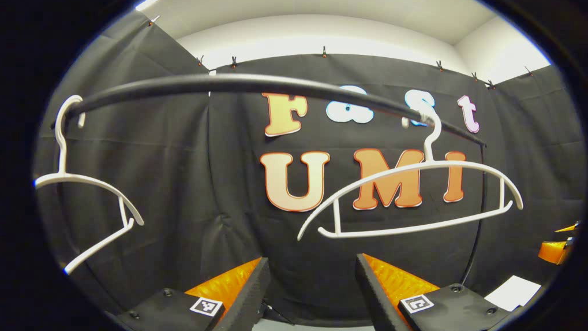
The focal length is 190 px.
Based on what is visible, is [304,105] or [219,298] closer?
[219,298]

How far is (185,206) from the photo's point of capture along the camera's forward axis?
0.660 meters

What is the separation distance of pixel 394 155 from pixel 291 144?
48.0 centimetres

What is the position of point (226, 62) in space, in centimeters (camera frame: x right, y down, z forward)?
(-48.6, -81.5, 104.0)

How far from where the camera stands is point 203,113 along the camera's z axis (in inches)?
36.00

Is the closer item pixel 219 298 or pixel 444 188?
pixel 219 298

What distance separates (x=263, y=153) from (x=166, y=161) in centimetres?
44.8

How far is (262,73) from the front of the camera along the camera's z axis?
0.965m

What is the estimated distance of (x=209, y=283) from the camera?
0.282 ft

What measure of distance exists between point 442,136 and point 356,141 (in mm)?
432

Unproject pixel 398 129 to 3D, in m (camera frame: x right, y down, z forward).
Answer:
(0.491, -0.205, 0.762)

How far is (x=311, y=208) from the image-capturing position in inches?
32.69

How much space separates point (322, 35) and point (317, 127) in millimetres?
841

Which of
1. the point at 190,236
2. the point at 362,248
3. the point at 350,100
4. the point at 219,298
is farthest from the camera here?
the point at 362,248

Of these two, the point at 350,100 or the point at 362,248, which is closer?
the point at 350,100

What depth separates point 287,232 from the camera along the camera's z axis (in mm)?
864

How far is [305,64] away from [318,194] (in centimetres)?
83.0

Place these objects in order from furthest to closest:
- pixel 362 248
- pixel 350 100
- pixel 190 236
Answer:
pixel 362 248, pixel 190 236, pixel 350 100

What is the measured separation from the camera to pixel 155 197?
1.704 feet

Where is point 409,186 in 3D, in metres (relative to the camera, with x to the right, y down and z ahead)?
(0.516, 0.101, 0.706)

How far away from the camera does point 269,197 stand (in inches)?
33.54

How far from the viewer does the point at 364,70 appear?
2.758 feet

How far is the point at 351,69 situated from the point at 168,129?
38.59 inches
